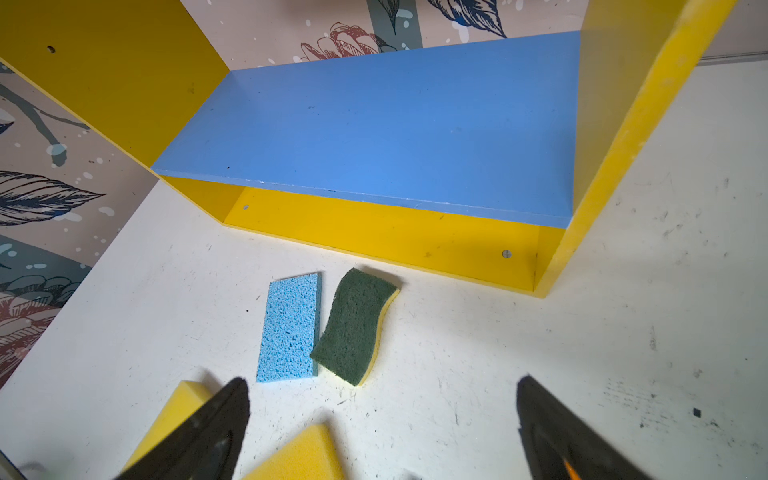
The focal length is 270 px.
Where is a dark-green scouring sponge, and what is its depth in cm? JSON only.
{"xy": [345, 352], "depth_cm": 29.8}
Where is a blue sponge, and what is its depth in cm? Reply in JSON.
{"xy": [289, 337], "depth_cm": 33.4}
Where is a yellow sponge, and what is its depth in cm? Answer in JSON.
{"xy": [305, 461], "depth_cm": 25.6}
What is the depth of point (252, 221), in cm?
45.9
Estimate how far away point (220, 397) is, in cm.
8.1
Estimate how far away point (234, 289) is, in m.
0.413
